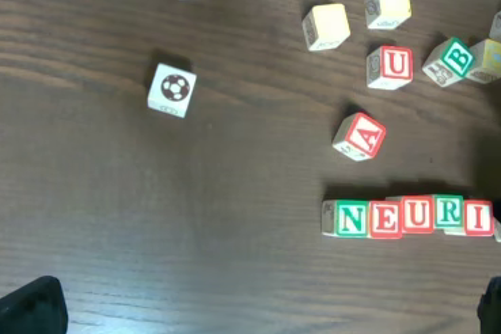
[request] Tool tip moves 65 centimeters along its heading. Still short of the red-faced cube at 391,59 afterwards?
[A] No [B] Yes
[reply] [A] No
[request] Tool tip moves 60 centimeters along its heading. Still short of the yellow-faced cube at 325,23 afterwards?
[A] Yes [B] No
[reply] [B] No
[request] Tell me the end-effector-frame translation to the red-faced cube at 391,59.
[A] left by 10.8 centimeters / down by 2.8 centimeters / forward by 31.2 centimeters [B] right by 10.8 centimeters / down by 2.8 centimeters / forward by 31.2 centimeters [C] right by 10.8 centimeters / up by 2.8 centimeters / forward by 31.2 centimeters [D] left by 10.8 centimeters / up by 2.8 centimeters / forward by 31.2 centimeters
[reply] [B] right by 10.8 centimeters / down by 2.8 centimeters / forward by 31.2 centimeters
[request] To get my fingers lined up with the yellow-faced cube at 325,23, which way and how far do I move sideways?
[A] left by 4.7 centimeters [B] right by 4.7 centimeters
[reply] [B] right by 4.7 centimeters
